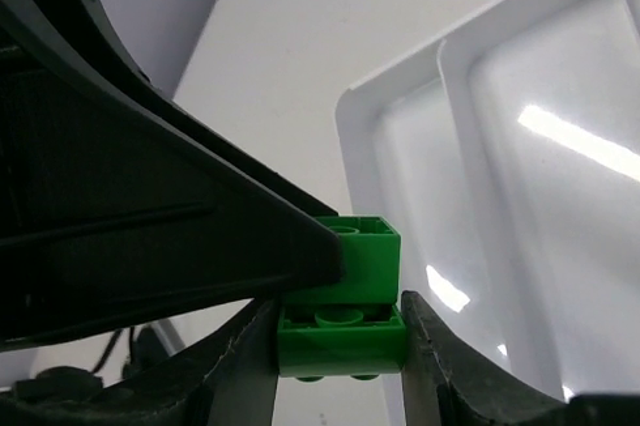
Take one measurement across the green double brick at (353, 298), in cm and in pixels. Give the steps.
Physical size ≈ 3.0 cm
Edge pixels: (284, 298), (396, 298)
Size in the image = 396 - 284 = 112 px
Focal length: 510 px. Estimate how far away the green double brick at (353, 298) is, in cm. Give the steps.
Distance from the camera = focal length · physical size / size in the image = 510 · 3.0 / 112 = 13.7 cm
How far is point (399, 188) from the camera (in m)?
0.37
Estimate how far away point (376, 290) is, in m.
0.14
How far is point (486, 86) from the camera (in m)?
0.33
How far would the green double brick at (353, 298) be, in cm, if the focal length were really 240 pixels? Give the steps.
Distance from the camera = focal length · physical size / size in the image = 240 · 3.0 / 112 = 6.4 cm
